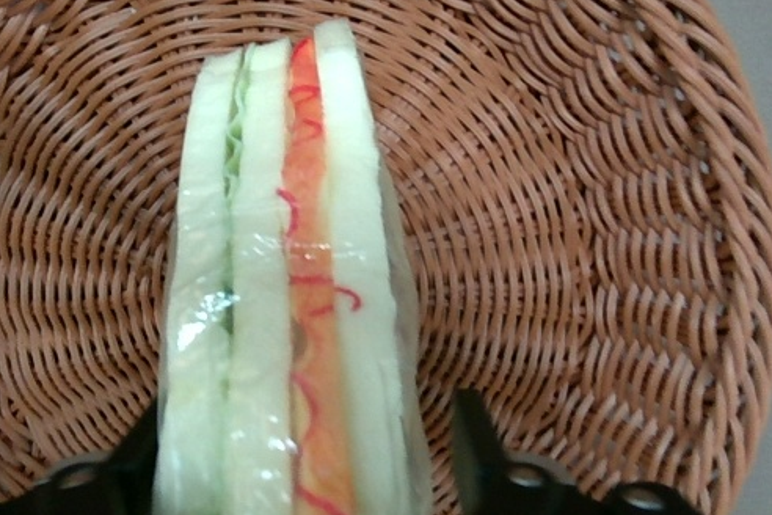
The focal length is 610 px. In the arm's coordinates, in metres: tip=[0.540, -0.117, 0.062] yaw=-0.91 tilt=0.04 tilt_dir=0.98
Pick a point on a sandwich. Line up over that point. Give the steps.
Sandwich: pixel (287, 350)
Spot straight below the gripper: (324, 412)
Offset right in the image ≈ -0.004 m
Offset up in the image ≈ 0.031 m
Image right, in the arm's axes = (cos(yaw), sin(yaw)) = (cos(-0.91), sin(-0.91)) = (0.614, -0.790)
Image up, in the arm's axes = (-sin(yaw), cos(yaw)) = (0.790, 0.614)
Move = offset right · image right + offset up · image up = -0.004 · (0.614, -0.790) + 0.031 · (0.790, 0.614) = (0.022, 0.022) m
Goal = tip + move = (0.540, -0.117) + (0.022, 0.022) = (0.562, -0.095) m
Length of the move = √(0.022² + 0.022²) = 0.031 m
Lined up before moving (within 0.02 m)? 0.031 ≥ 0.02, so no
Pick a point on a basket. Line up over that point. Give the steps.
Basket: pixel (603, 193)
Spot straight below the gripper: (324, 412)
Offset right in the image ≈ 0.087 m
Offset up in the image ≈ 0.054 m
Image right, in the arm's axes = (cos(yaw), sin(yaw)) = (cos(-0.91), sin(-0.91)) = (0.614, -0.790)
Image up, in the arm's axes = (-sin(yaw), cos(yaw)) = (0.790, 0.614)
Move = offset right · image right + offset up · image up = 0.087 · (0.614, -0.790) + 0.054 · (0.790, 0.614) = (0.096, -0.036) m
Goal = tip + move = (0.540, -0.117) + (0.096, -0.036) = (0.636, -0.153) m
Length of the move = √(0.096² + (-0.036)²) = 0.103 m
Lined up before moving (within 0.02 m)? 0.103 ≥ 0.02, so no
